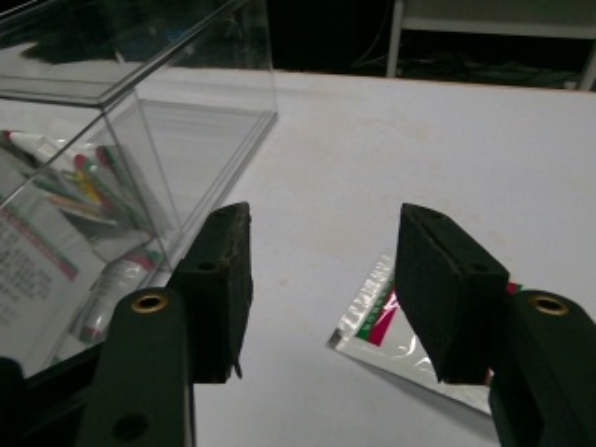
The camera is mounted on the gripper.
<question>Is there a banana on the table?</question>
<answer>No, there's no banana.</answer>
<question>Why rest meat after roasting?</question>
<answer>Resting helps the meat keep its juices when it's cut.</answer>
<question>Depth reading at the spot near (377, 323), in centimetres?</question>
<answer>20.9 cm.</answer>
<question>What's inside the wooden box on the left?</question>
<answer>It's clear plastic, not wooden; it holds packets.</answer>
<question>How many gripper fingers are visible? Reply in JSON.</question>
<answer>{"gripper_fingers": 2}</answer>
